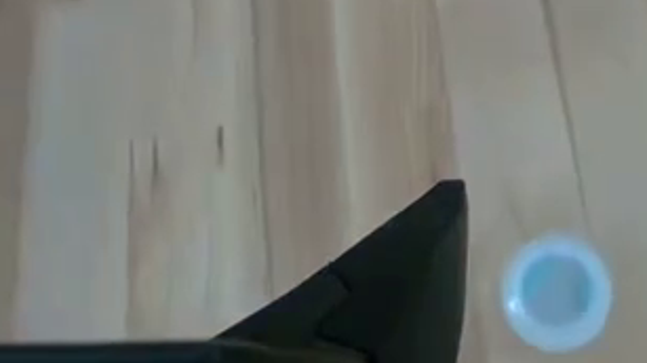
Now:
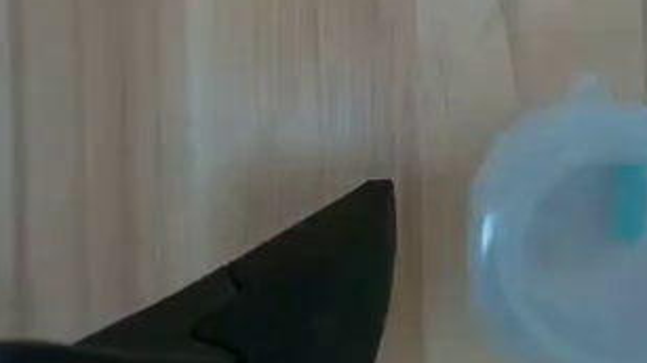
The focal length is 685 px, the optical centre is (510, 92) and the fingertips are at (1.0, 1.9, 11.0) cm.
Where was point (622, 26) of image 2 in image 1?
[572, 212]
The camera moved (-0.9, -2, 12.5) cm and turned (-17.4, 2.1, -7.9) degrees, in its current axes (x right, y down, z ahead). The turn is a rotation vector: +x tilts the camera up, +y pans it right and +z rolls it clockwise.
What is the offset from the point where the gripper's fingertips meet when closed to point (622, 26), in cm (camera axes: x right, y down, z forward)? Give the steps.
Match in image 1: (572, 212)
Lens distortion: small
Corrected for the turn = (572, 212) rotated by (17.4, -2.1, 7.9) degrees = (544, 8)
Shift in x = 544 - 622 = -78 px
Pixels from centre = 544 - 510 = 34 px
Depth = (focal length * move right - pixels from centre * move ahead) / shift = (685 * (-0.9) - 34 * 12.5) / (-78) = (-616.5 - 425) / (-78) = -1041.5 / (-78) = 13.4 cm
Right of the camera = (x - centre x) * depth / focal length = (622 - 510) * 13.4 / 685 = 2.2 cm
Down from the camera = (y - centre y) * depth / focal length = (26 - 92) * 13.4 / 685 = -1.3 cm
From the fingertips = (right, down, depth) - fingertips = (2.2, -1.3, 13.4) - (1.0, 1.9, 11.0) = (1.2, -3.2, 2.4) cm
Between the fingers? no
